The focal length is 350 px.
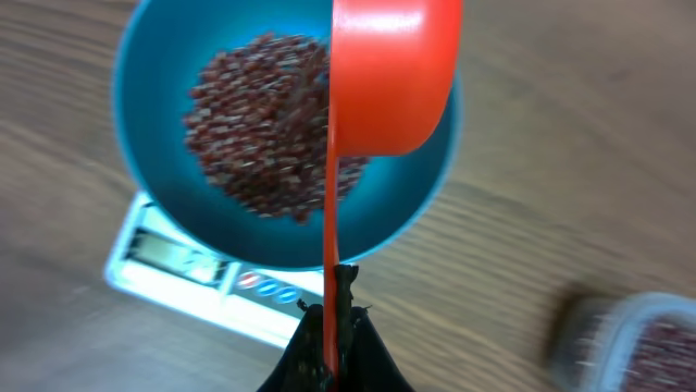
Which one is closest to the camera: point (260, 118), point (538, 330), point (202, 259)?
point (260, 118)

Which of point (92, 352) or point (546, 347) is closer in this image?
point (92, 352)

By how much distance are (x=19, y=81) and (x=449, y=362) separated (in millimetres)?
385

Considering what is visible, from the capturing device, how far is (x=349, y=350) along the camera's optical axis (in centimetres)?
7.0

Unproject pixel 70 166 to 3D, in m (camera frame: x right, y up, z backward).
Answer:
(-0.195, 0.020, -0.248)

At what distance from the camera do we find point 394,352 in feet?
0.929

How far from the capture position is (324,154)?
0.229 metres

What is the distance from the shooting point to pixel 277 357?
0.879ft

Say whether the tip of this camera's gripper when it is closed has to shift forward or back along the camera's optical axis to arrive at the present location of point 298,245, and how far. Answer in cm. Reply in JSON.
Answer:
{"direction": "forward", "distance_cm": 10.5}

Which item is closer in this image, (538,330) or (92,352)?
(92,352)

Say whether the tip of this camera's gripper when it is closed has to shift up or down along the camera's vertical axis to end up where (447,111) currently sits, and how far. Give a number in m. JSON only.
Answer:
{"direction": "up", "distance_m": 0.079}

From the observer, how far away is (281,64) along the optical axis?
0.743 feet

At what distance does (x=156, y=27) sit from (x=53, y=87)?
0.135 m

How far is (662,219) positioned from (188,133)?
1.357ft

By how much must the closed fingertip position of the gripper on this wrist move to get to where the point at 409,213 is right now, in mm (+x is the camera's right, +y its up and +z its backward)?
(34, 25, -89)

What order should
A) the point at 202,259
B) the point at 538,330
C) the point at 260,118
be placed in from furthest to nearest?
1. the point at 538,330
2. the point at 202,259
3. the point at 260,118

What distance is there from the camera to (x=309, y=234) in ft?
0.708

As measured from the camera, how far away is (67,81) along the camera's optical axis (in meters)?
0.249

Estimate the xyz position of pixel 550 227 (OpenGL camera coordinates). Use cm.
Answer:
(18.1, -2.9, -30.9)

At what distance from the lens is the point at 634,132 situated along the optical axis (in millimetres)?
326

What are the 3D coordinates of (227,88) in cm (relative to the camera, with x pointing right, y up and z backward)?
(-7.2, 6.5, -21.7)

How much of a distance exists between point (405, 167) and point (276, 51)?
0.111 meters

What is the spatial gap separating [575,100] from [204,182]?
0.321 m

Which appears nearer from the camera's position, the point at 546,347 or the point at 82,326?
the point at 82,326

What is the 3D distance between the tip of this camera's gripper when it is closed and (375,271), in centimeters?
19.1

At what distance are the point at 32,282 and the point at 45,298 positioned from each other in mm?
14

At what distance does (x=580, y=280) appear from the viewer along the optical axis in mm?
312
